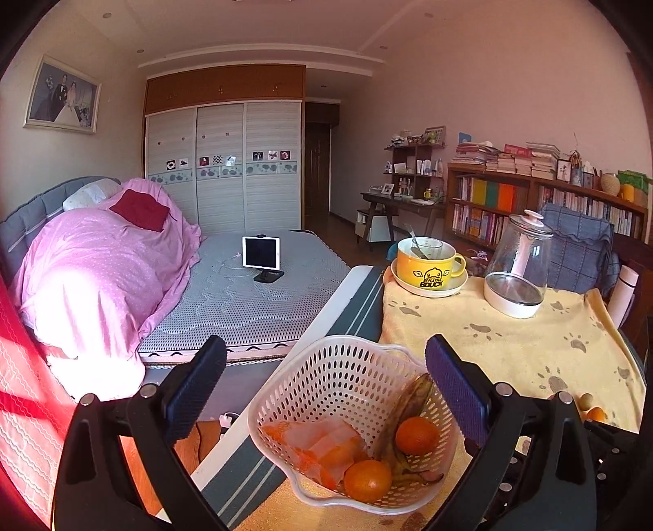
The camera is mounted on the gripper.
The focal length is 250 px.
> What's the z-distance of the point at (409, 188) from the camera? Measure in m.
2.55 meters.
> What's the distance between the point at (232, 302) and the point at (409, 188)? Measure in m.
2.23 meters.
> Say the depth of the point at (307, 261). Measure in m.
1.65 meters.
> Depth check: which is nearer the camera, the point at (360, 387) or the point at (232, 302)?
The point at (360, 387).
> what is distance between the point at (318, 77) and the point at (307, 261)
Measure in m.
3.52 meters.
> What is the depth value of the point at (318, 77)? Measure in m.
3.30 meters.
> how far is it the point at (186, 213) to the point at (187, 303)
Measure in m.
2.64 meters.
